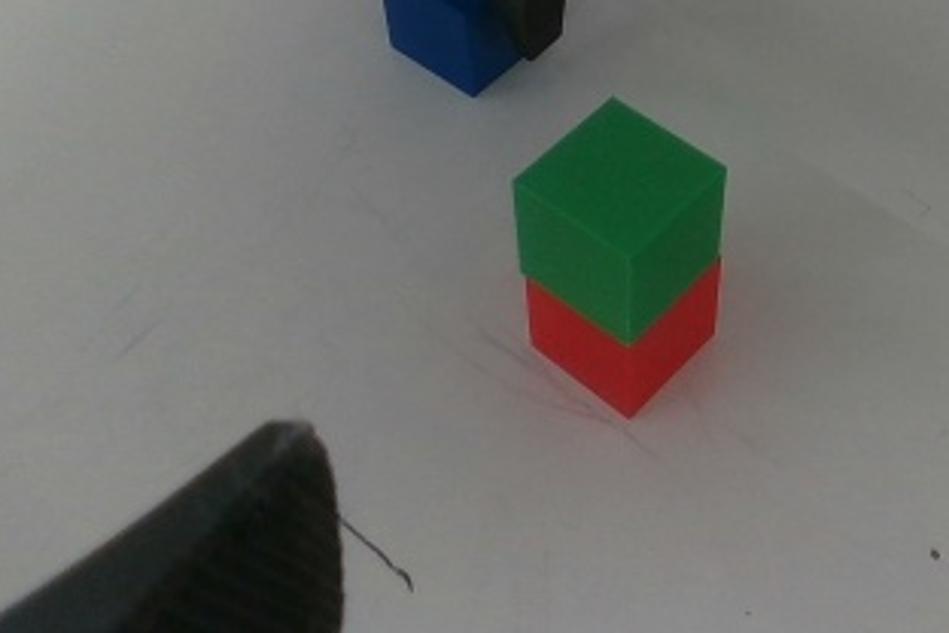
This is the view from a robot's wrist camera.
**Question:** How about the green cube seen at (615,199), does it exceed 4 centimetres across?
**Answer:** yes

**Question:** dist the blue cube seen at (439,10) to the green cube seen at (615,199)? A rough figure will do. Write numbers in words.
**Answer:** seventeen centimetres

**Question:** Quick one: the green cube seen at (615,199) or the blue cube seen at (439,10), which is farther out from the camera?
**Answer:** the blue cube

